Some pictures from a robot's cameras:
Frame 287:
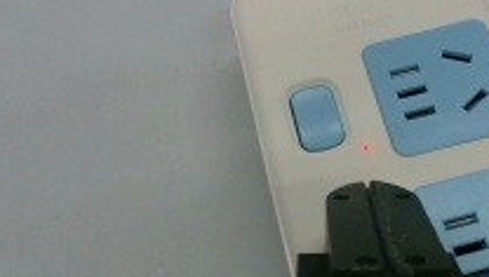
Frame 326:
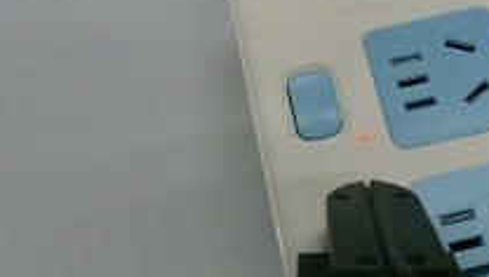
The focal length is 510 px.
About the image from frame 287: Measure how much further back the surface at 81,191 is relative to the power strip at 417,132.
4.6 cm
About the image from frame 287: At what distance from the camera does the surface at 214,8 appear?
19.0 cm
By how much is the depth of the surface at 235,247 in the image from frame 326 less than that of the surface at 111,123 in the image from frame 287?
3.2 cm
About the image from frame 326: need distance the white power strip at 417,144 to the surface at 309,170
2.6 cm
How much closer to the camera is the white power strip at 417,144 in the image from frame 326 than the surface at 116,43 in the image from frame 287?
7.6 cm
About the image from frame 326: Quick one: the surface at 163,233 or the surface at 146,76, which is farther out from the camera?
The surface at 146,76
